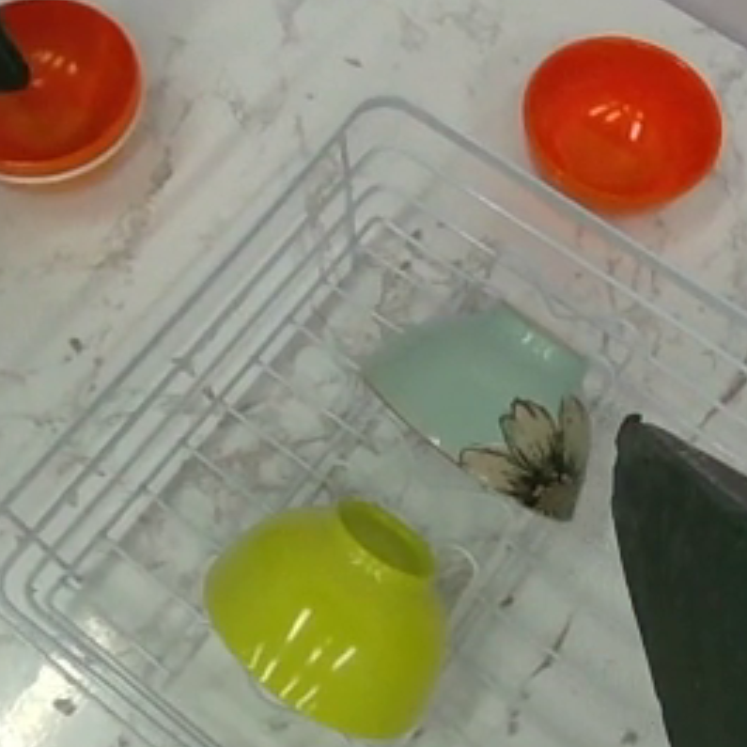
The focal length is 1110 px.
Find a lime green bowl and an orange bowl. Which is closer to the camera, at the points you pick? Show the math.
Lime green bowl: at (325, 604), depth ≈ 43.9 cm
Orange bowl: at (618, 116), depth ≈ 64.8 cm
Compare the depths: 43.9 < 64.8
Answer: lime green bowl
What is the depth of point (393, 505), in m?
0.58
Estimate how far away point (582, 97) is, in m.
0.65
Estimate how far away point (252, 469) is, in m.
0.58
